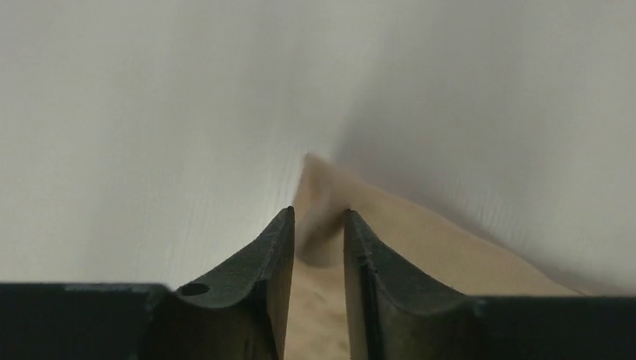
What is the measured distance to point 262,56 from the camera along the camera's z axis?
26.5cm

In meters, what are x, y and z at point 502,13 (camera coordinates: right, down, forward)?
(0.121, -0.109, 0.241)

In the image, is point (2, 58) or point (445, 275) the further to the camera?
point (2, 58)

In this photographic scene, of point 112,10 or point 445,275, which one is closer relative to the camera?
point 445,275

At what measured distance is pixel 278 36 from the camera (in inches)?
10.33

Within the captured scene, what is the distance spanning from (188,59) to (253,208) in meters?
0.119

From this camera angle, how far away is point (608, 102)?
0.238m

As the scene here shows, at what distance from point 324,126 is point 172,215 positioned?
13.3 cm

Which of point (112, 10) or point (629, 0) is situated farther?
point (112, 10)

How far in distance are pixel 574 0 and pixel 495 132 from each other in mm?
96

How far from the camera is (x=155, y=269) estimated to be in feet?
0.955

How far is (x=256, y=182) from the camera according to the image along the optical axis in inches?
10.78

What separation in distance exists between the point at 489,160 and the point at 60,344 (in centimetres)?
26.0

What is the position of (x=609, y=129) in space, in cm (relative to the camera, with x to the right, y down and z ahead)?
(18.9, -3.3, 23.9)

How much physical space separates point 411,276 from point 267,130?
0.202 meters

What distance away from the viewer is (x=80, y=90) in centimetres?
28.6

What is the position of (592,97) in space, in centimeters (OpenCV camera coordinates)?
(17.8, -5.3, 23.9)

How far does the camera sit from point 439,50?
0.249m

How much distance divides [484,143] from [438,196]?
47 mm

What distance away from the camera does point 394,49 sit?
25.3 centimetres

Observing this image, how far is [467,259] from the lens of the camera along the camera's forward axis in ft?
0.776
